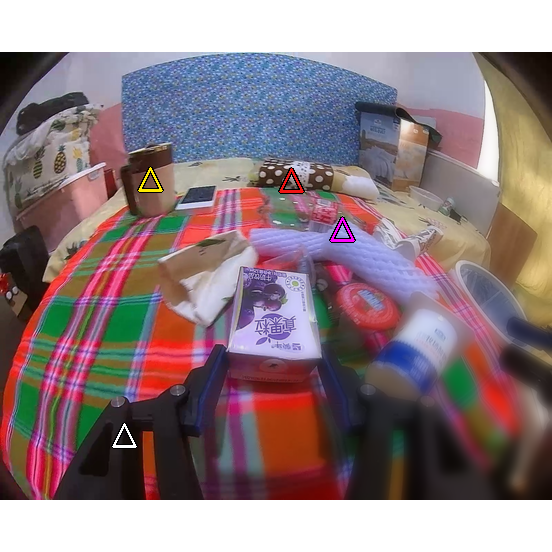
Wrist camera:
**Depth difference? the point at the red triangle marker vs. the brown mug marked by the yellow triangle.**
approximately 0.420 meters

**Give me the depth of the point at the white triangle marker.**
approximately 0.046 meters

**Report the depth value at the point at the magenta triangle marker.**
approximately 0.162 meters

